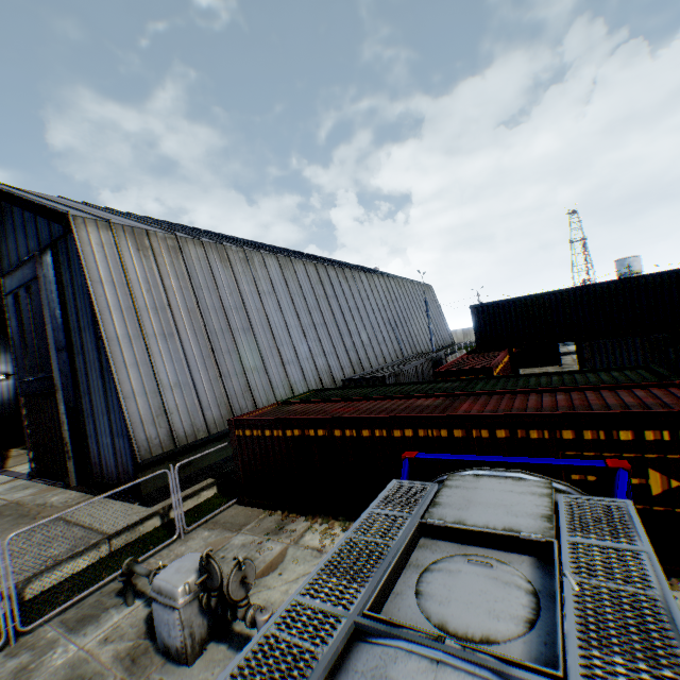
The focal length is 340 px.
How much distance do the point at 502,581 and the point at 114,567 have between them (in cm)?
1057

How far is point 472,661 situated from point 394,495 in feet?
7.60

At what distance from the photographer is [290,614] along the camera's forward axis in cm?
274

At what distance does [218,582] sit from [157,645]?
7.10 feet

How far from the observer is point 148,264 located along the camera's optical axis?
14789 mm

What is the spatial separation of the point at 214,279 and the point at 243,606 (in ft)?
48.9

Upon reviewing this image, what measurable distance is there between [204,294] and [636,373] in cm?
1687

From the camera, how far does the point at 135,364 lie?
12.8 metres

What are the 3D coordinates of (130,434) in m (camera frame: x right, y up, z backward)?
(-7.27, -3.26, -11.77)

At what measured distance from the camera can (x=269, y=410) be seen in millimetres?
12758

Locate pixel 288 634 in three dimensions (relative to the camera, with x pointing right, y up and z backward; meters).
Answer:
(-0.39, -2.21, -2.55)

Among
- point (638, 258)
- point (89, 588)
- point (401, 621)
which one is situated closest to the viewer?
point (401, 621)

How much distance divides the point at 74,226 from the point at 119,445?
8417 millimetres

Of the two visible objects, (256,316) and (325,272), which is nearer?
(256,316)

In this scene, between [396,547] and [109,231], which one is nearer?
[396,547]

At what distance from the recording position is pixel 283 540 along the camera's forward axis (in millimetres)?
9188

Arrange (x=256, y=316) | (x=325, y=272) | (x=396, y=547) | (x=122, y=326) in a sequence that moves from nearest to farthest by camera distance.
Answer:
1. (x=396, y=547)
2. (x=122, y=326)
3. (x=256, y=316)
4. (x=325, y=272)

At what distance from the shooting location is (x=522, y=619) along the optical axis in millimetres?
2543

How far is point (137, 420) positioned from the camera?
1218 cm

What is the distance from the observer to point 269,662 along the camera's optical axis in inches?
92.4

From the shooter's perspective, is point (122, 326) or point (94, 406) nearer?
point (122, 326)

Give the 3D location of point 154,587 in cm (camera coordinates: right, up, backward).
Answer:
(-337, -449, -618)

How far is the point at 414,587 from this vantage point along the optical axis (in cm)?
306
